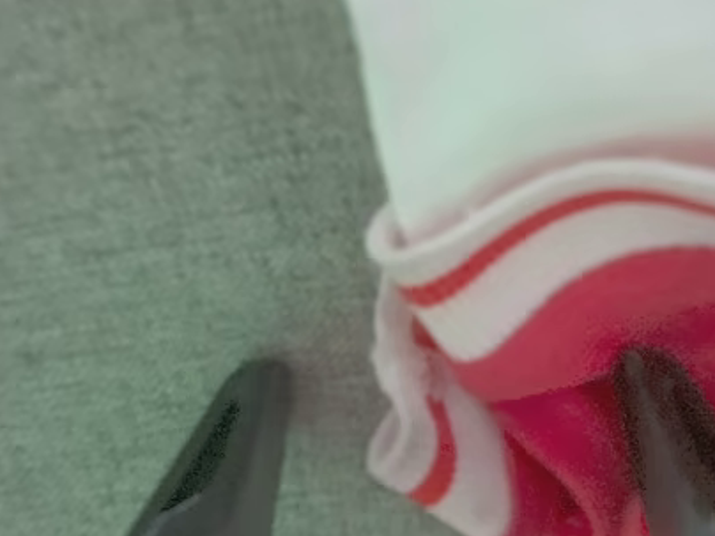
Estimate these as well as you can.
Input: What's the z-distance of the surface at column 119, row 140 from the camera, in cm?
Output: 9.0 cm
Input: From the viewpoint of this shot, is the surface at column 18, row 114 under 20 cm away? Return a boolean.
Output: true
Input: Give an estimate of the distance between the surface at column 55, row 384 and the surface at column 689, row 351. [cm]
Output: 6.8 cm
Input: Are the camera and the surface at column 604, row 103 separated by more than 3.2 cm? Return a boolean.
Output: true
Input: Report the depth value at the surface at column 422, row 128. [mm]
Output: 79 mm
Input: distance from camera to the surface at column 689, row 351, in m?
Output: 0.086 m
